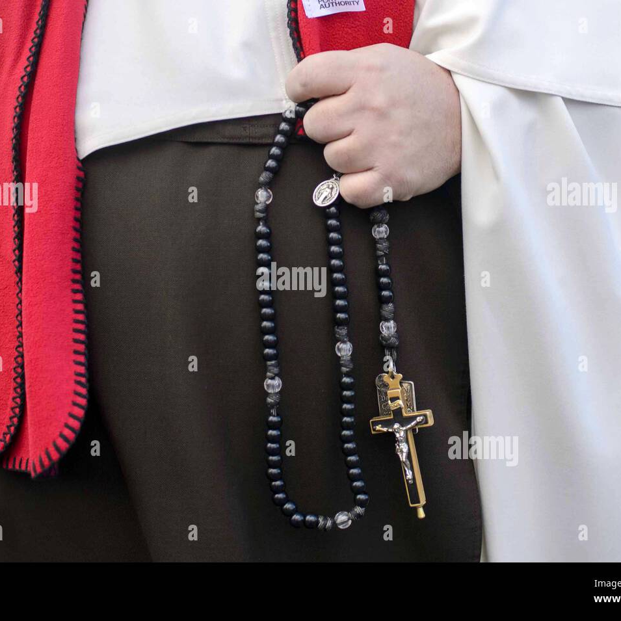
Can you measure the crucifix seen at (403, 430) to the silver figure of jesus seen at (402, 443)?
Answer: roughly 0.8 cm
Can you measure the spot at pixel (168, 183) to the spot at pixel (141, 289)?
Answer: roughly 6.5 cm
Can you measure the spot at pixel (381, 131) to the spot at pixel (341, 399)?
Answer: roughly 16.2 cm
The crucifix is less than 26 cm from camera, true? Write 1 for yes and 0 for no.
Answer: 0
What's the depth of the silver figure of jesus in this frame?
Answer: roughly 52.1 cm
